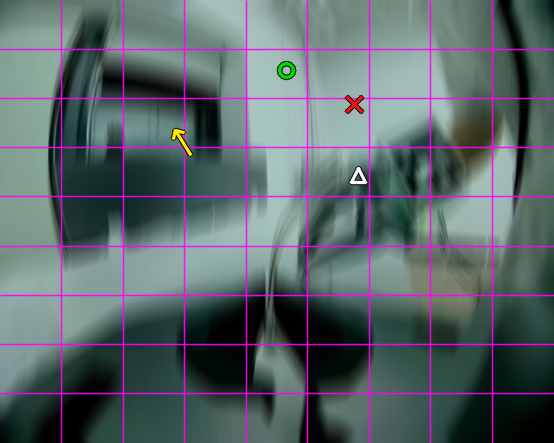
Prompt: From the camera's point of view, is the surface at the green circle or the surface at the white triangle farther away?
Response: the surface at the green circle

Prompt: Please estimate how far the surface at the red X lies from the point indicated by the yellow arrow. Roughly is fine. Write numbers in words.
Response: one hundred ninety-five centimetres

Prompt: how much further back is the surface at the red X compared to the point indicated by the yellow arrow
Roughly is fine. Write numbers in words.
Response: fifty-two centimetres

